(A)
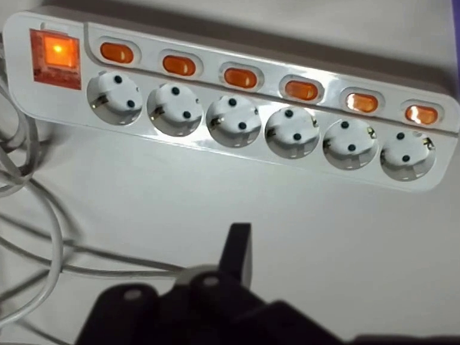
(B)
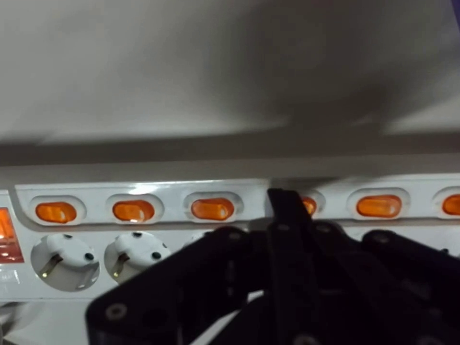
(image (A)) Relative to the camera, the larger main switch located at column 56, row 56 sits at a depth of 31.6 cm.
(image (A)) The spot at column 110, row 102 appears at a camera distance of 34.1 cm.
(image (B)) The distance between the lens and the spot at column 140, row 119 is 20.1 cm.
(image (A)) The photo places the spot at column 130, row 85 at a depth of 33.1 cm.
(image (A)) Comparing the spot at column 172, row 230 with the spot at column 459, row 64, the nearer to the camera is the spot at column 459, row 64.
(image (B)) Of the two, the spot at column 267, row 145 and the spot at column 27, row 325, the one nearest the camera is the spot at column 267, row 145.
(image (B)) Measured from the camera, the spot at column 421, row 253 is 11.4 cm away.
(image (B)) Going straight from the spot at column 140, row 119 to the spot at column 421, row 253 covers 15.3 cm.
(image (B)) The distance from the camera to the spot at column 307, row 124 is 20.0 cm.
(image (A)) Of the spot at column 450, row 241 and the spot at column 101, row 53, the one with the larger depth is the spot at column 450, row 241.
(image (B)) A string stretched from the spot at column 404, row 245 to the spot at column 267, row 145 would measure 10.3 cm.
